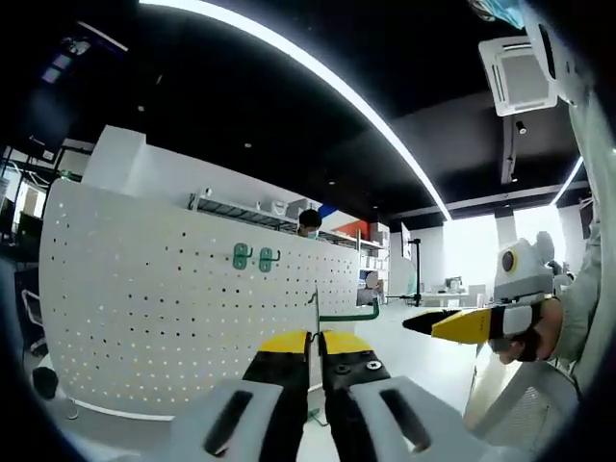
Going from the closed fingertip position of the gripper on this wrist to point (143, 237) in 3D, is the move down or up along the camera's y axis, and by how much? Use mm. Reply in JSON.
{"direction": "up", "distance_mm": 48}

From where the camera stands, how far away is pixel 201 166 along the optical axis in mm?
2560

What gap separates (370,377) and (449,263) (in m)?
5.739

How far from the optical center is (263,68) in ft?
4.991

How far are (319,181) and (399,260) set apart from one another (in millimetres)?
3054

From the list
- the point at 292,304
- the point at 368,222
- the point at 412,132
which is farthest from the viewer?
the point at 368,222

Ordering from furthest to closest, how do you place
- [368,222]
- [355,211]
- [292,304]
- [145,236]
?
1. [368,222]
2. [355,211]
3. [292,304]
4. [145,236]

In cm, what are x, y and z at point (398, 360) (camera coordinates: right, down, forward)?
(30.0, 42.8, 55.8)

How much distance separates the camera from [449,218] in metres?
4.446

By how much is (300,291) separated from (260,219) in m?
2.655

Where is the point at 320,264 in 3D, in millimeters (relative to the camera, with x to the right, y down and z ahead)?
(21, 64, 457)

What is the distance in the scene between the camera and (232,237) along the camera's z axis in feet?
1.048

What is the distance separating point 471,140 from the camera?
212.9 centimetres

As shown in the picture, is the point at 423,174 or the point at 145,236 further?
the point at 423,174

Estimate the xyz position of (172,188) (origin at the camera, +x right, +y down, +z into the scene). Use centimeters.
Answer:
(-187.7, -64.1, 224.0)

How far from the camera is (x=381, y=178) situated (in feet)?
11.487

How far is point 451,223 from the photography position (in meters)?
4.668

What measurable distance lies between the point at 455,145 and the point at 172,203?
4184mm

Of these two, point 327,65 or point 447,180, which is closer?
point 327,65

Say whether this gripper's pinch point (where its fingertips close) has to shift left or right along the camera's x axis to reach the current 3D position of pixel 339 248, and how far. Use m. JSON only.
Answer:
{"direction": "right", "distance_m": 0.072}

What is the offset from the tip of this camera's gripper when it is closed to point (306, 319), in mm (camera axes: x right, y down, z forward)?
(-8, 128, 287)

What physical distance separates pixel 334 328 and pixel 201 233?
0.375m

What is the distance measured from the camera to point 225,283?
0.303 metres

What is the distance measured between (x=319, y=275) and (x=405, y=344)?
1.983 ft

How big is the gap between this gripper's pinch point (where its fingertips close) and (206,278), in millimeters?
225

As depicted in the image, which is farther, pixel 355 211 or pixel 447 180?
pixel 355 211

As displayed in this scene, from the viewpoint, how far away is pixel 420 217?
16.717 feet
